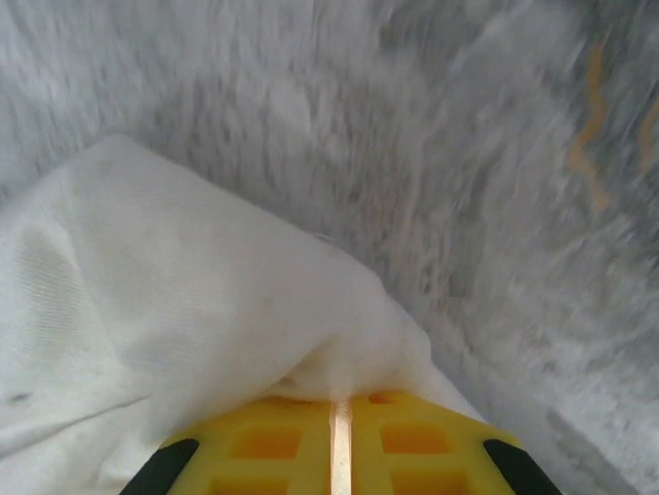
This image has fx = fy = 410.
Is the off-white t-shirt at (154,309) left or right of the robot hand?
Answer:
Left, no doubt.
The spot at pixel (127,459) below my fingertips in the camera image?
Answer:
Yes.
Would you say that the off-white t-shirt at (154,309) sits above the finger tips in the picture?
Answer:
Yes.
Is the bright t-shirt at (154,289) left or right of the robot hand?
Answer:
Left, no doubt.
